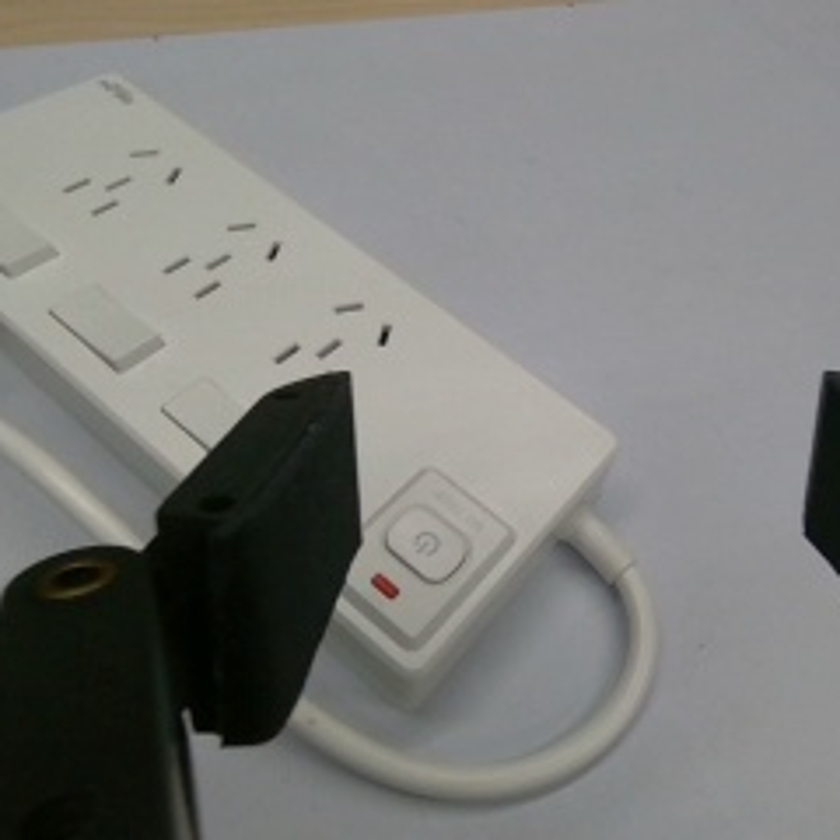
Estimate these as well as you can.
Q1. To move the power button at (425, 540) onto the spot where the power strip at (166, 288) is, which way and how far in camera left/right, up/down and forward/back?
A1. Left: 3.0 in, up: 2.5 in, forward: 1.2 in.

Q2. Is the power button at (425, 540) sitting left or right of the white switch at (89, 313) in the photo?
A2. Right.

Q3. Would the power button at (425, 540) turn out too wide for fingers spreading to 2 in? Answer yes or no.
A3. No.

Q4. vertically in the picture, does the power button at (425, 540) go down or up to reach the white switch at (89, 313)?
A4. Up.

